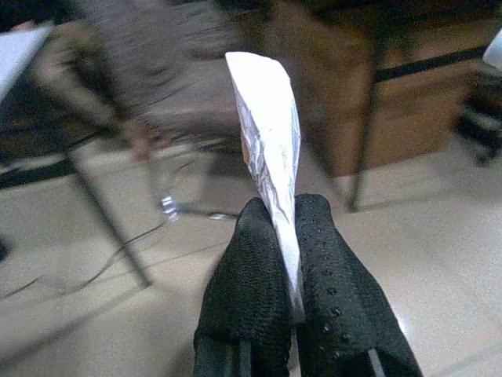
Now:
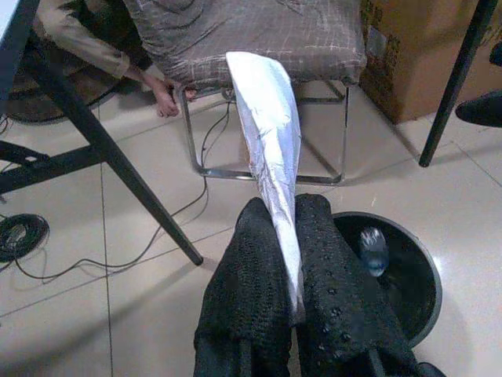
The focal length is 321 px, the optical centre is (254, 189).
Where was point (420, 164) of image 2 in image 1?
[351, 210]
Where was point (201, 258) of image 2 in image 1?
[149, 282]
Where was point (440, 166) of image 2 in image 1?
[366, 213]
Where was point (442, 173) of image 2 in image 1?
[366, 219]
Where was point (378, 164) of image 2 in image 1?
hidden
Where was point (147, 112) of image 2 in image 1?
[121, 156]
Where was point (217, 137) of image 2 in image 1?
[180, 179]
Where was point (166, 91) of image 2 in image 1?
[142, 138]
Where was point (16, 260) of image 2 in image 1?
out of view
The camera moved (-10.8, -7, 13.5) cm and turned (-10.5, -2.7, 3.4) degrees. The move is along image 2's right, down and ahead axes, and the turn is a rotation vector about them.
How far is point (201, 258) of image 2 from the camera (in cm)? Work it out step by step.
In image 1: (149, 282)
Lens distortion: small
Without the rotation = (149, 282) rotated by (10.5, 2.7, -3.4) degrees = (173, 225)
Parallax in y = 225 - 258 = -33 px
Pixels from centre = 225 - 189 = 36 px
Depth = (focal length * move down - pixels from centre * move ahead) / parallax = (321 * (-7) - 36 * 13.5) / (-33) = (-2247 - 486) / (-33) = -2733 / (-33) = 82.8 cm
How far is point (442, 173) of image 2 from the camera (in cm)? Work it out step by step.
In image 1: (366, 219)
Lens distortion: small
Without the rotation = (366, 219) rotated by (10.5, 2.7, -3.4) degrees = (383, 153)
Parallax in x = 383 - 442 = -59 px
Pixels from centre = 383 - 254 = 129 px
Depth = (focal length * move right - pixels from centre * move ahead) / parallax = (321 * (-10.8) - 129 * 13.5) / (-59) = (-3466.8 - 1741.5) / (-59) = -5208.3 / (-59) = 88.3 cm
